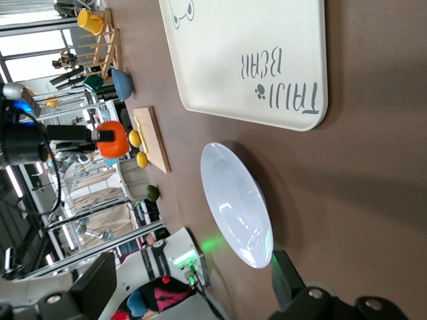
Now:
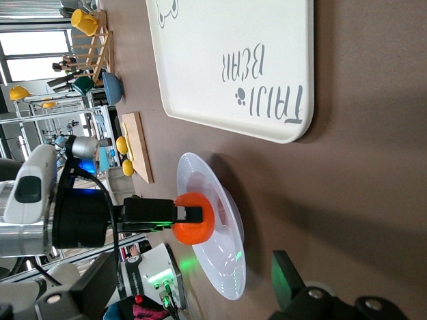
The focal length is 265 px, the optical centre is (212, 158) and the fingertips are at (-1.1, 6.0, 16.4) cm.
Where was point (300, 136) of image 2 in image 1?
[317, 124]
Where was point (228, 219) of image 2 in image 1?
[254, 198]
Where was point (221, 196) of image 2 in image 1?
[246, 179]
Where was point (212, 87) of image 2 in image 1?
[232, 83]
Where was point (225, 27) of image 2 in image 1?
[243, 31]
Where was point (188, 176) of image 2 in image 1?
[213, 163]
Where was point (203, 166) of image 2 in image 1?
[229, 154]
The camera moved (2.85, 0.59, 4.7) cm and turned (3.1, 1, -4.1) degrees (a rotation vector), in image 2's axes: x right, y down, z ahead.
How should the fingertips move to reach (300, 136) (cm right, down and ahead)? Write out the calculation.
Match in image 1: (317, 124)
Lens distortion: small
Without the rotation = (317, 124) rotated by (-3.1, -1, 4.1) degrees = (313, 146)
Disparity in x = 313 - 300 = 13 px
Pixels from centre = 313 - 212 = 101 px
Depth = (focal length · move right - pixels from centre · move ahead) / disparity = (265 · 2.85 - 101 · 4.7) / 13 = (755.25 - 474.7) / 13 = 280.55 / 13 = 21.6 cm
Right of the camera = (x - centre x) · depth / focal length = (300 - 212) · 21.6 / 265 = 7.2 cm
Down from the camera = (y - centre y) · depth / focal length = (136 - 158) · 21.6 / 265 = -1.8 cm
From the fingertips = (right, down, depth) - fingertips = (7.2, -1.8, 21.6) - (-1.1, 6.0, 16.4) = (8.3, -7.8, 5.2) cm
Between the fingers? no
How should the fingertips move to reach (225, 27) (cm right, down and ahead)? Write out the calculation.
Match in image 1: (243, 31)
Lens distortion: small
Without the rotation = (243, 31) rotated by (-3.1, -1, 4.1) degrees = (246, 51)
Disparity in y = 51 - 27 = 24 px
Pixels from centre = 51 - 158 = -107 px
Depth = (focal length · move down - pixels from centre · move ahead) / disparity = (265 · 0.59 - (-107) · 4.7) / 24 = (156.35 - (-502.9)) / 24 = 659.25 / 24 = 27.5 cm
Right of the camera = (x - centre x) · depth / focal length = (225 - 212) · 27.5 / 265 = 1.3 cm
Down from the camera = (y - centre y) · depth / focal length = (27 - 158) · 27.5 / 265 = -13.6 cm
From the fingertips = (right, down, depth) - fingertips = (1.3, -13.6, 27.5) - (-1.1, 6.0, 16.4) = (2.4, -19.6, 11.1) cm
Between the fingers? no
